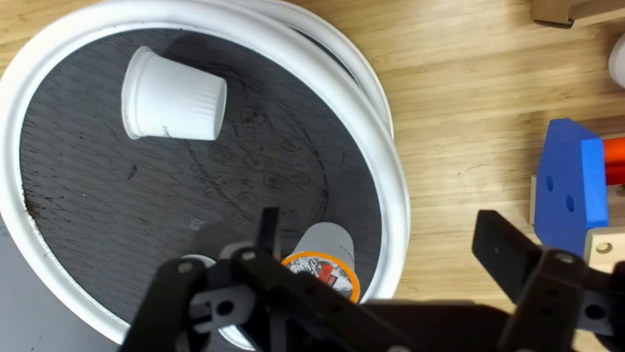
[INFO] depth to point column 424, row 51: 35.0 centimetres.
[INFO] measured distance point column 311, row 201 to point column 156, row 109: 11.1 centimetres.
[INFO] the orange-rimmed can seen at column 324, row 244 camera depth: 21.4 centimetres.
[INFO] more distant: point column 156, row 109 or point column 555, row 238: Point column 555, row 238.
